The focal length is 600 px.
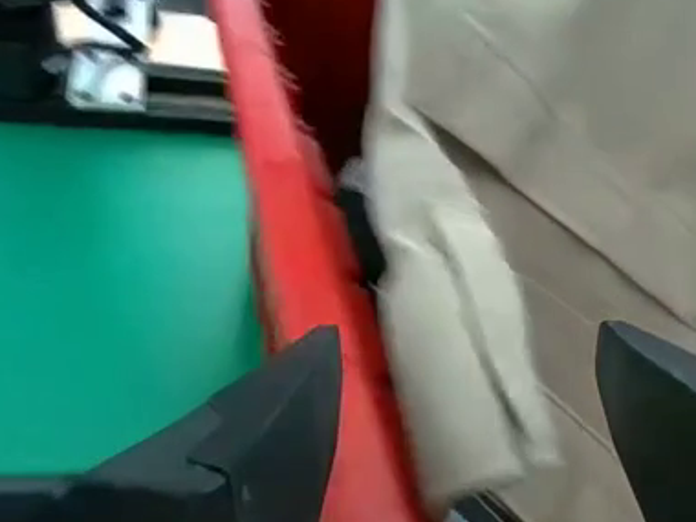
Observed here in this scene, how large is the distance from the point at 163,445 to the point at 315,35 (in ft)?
1.013

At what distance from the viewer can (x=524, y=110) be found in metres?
0.209

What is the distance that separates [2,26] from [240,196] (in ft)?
0.648

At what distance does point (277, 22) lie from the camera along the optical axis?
0.326m

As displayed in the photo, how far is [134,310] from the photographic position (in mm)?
386

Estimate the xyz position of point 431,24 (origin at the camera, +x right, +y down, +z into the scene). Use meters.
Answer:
(0.030, -0.083, 0.205)

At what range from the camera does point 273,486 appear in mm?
74

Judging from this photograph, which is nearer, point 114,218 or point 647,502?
point 647,502

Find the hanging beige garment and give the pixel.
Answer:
(609, 169)

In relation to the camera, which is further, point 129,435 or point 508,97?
point 129,435

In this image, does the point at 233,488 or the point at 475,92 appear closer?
the point at 233,488

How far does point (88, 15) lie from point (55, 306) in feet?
0.919

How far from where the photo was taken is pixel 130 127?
0.505 meters

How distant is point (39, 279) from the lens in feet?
1.283

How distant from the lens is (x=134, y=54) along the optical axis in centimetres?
53.9

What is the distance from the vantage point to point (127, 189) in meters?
0.458

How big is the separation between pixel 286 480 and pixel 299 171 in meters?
0.127

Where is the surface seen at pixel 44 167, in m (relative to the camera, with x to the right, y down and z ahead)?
(-0.220, -0.069, 0.457)
